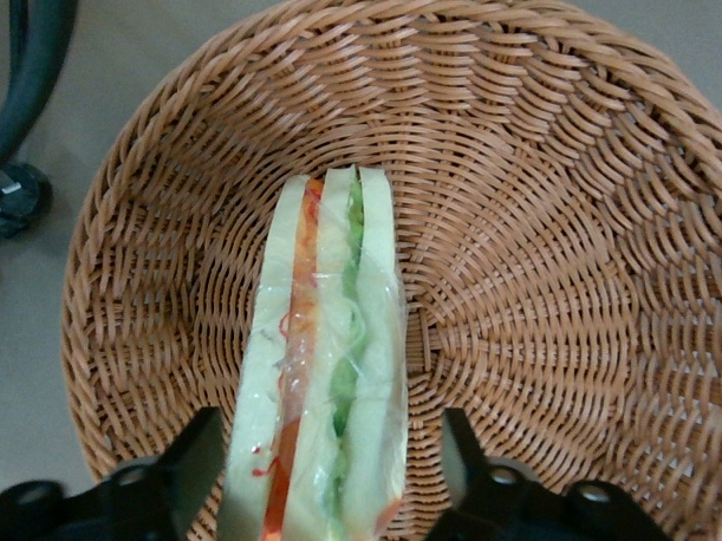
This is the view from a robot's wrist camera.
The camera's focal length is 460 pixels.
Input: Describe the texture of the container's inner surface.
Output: Woven wicker strands
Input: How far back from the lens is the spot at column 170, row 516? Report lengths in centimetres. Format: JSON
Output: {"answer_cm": 9.0}
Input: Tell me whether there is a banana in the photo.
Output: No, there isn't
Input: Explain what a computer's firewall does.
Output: A firewall monitors network traffic and blocks connections that its rules don't allow.
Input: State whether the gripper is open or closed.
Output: The gripper is open, with its two fingers spread apart.
